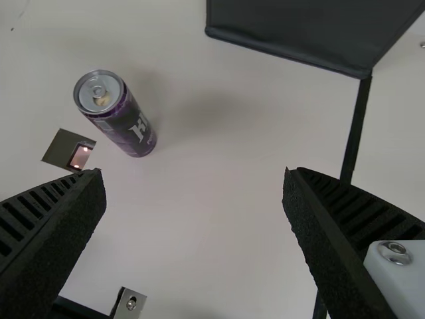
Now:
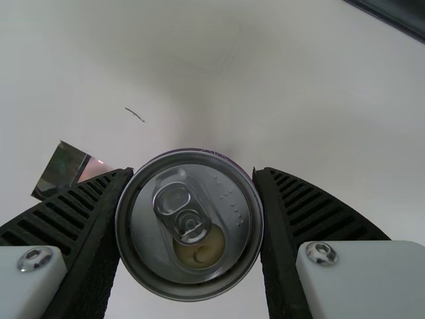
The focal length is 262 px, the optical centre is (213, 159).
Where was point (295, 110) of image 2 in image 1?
[192, 93]
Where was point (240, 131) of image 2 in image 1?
[162, 107]
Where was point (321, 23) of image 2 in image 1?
[201, 49]
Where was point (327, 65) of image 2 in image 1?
[207, 68]
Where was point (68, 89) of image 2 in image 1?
[64, 100]
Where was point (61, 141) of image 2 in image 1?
[60, 129]
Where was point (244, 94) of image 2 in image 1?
[162, 89]
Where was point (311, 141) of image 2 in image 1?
[203, 107]
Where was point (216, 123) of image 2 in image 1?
[148, 106]
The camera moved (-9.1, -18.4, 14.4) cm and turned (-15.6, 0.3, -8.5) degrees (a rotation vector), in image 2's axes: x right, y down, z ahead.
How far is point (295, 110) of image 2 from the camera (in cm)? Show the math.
In image 1: (192, 93)
Lens distortion: small
Corrected for the turn = (192, 93) rotated by (15.6, -0.3, 8.5) degrees = (205, 7)
Shift in y = 7 - 110 = -103 px
Pixels from centre = 7 - 159 = -152 px
Depth = (focal length × move down - pixels from centre × move ahead) / shift = (262 × (-18.4) - (-152) × 14.4) / (-103) = (-4820.8 - (-2188.8)) / (-103) = -2632 / (-103) = 25.6 cm
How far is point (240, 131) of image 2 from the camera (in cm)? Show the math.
In image 1: (162, 107)
Lens distortion: small
Corrected for the turn = (162, 107) rotated by (15.6, -0.3, 8.5) degrees = (170, 18)
Shift in y = 18 - 131 = -113 px
Pixels from centre = 18 - 159 = -141 px
Depth = (focal length × move down - pixels from centre × move ahead) / shift = (262 × (-18.4) - (-141) × 14.4) / (-113) = (-4820.8 - (-2030.4)) / (-113) = -2790.4 / (-113) = 24.7 cm
